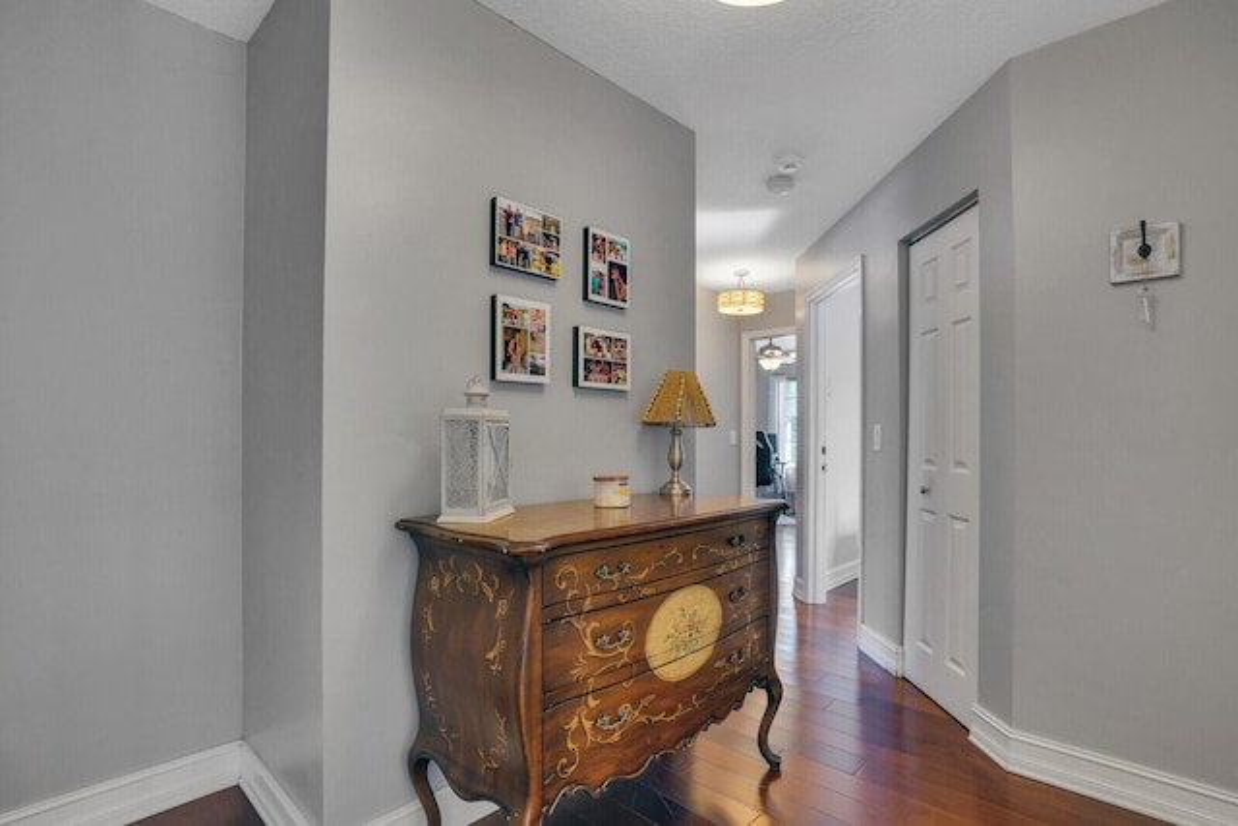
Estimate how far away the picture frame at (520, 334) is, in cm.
196.9
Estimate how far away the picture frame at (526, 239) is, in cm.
199.7
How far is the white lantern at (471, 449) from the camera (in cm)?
159.7
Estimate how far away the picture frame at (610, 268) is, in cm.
227.0
